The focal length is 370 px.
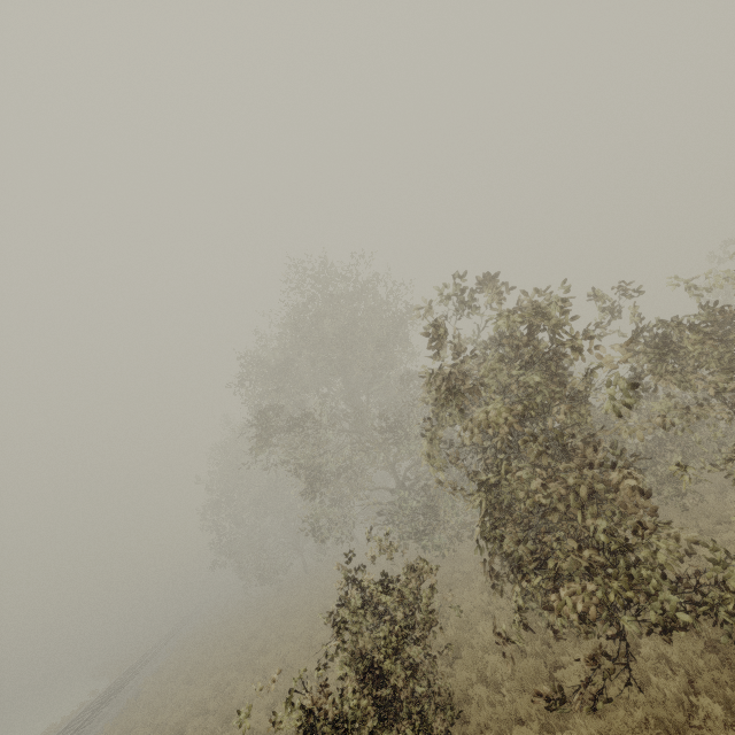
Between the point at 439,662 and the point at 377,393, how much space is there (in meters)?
16.1

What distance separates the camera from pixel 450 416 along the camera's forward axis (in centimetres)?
819

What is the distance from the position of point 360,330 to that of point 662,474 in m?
13.0

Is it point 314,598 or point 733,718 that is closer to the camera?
point 733,718

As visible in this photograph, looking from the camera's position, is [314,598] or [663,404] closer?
[663,404]

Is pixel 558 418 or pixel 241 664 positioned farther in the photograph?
pixel 241 664

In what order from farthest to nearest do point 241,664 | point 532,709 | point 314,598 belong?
point 314,598
point 241,664
point 532,709

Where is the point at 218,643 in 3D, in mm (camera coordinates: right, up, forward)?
(-9890, -18366, 24438)

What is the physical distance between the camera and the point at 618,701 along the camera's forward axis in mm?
5766

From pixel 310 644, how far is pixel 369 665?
1329 centimetres

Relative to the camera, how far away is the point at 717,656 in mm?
6262

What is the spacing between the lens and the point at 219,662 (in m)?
19.5

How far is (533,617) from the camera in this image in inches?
375

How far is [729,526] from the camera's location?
951cm

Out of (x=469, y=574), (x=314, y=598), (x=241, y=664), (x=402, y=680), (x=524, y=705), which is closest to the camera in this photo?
(x=402, y=680)

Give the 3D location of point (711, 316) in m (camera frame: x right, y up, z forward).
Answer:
(5.84, 0.87, 6.24)

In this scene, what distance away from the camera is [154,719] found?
15.9 m

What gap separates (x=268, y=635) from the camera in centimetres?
2108

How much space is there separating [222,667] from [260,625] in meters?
5.75
